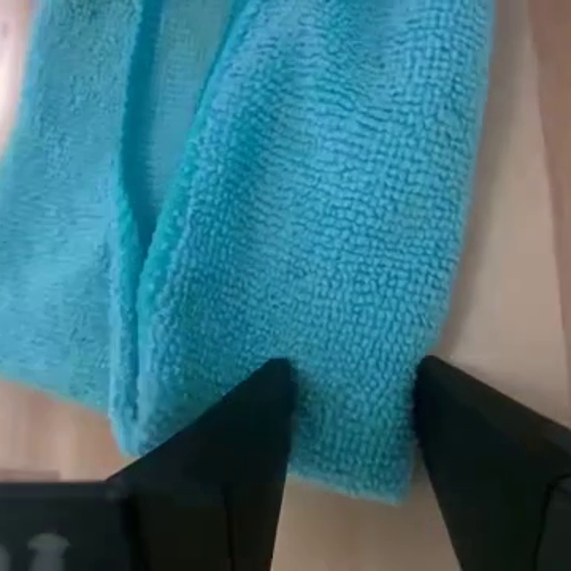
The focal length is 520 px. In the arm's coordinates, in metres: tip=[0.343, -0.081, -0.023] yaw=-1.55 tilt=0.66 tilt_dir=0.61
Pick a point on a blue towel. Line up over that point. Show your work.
Blue towel: at (219, 230)
Going straight down, the gripper lands at: (350, 379)
Gap right in the image: about -0.023 m
Gap up in the image: about 0.031 m
Image right, in the arm's axes = (cos(yaw), sin(yaw)) = (cos(-1.55), sin(-1.55)) = (0.021, -1.000)
Image up, in the arm's axes = (-sin(yaw), cos(yaw)) = (1.000, 0.021)
Move = gap right * image right + gap up * image up = -0.023 * (0.021, -1.000) + 0.031 * (1.000, 0.021) = (0.031, 0.024) m
Target = tip + move = (0.343, -0.081) + (0.031, 0.024) = (0.374, -0.057) m
Distance to move = sqrt(0.031^2 + 0.024^2) = 0.039 m
Lined up before moving (within 0.02 m)? 0.039 >= 0.02, so no
